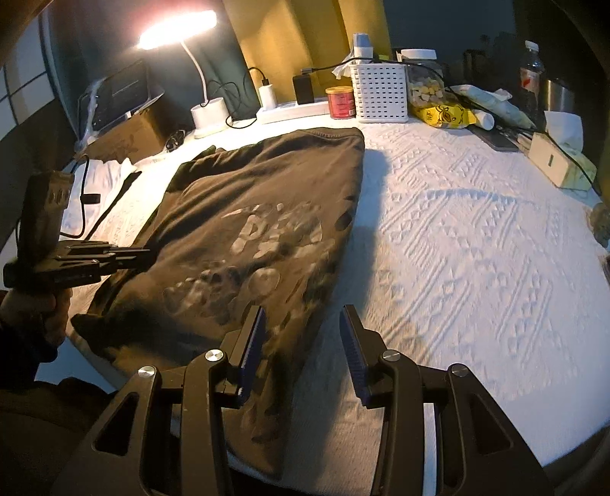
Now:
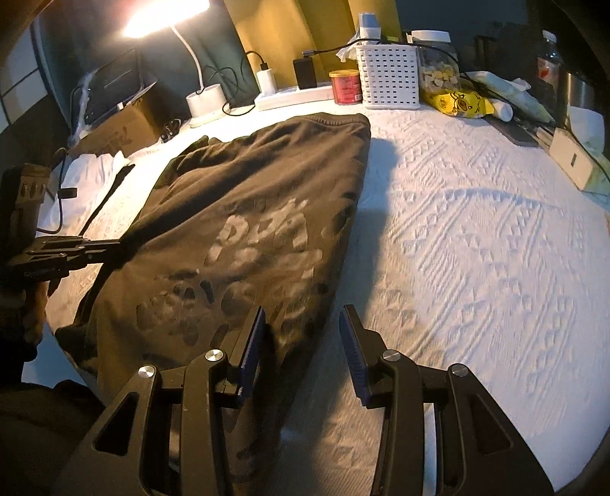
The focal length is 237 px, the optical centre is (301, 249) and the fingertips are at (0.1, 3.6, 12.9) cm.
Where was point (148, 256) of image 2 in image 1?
[172, 251]
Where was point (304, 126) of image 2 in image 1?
[307, 139]
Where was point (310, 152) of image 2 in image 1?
[315, 161]
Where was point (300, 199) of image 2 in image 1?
[313, 203]
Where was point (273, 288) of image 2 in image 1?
[294, 270]
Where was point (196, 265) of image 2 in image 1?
[222, 256]
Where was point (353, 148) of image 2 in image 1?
[354, 159]
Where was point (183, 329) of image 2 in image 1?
[213, 310]
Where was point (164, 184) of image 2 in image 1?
[176, 188]
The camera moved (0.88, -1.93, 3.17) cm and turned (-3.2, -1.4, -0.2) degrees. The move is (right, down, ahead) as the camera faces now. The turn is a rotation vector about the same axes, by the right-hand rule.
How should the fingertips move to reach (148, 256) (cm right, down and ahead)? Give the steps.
Same point in image 1: (172, 251)
Lens distortion: too large to triangulate
Depth ≈ 18.1 cm
Right of the camera ≈ -13.8 cm
Down from the camera ≈ 0.7 cm
From the fingertips = (right, down, depth) - fingertips = (-13.8, 0.7, 18.1) - (0.1, 3.6, 12.9) = (-13.9, -2.9, 5.2) cm
Would closing now pinch that exact spot? no
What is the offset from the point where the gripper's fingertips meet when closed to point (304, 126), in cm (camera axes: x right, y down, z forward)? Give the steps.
Same point in image 1: (307, 139)
Lens distortion: too large to triangulate
Depth ≈ 24.3 cm
Right of the camera ≈ 0.3 cm
Down from the camera ≈ -14.0 cm
From the fingertips = (right, down, depth) - fingertips = (0.3, -14.0, 24.3) - (0.1, 3.6, 12.9) = (0.2, -17.6, 11.4) cm
Would closing now pinch that exact spot? no
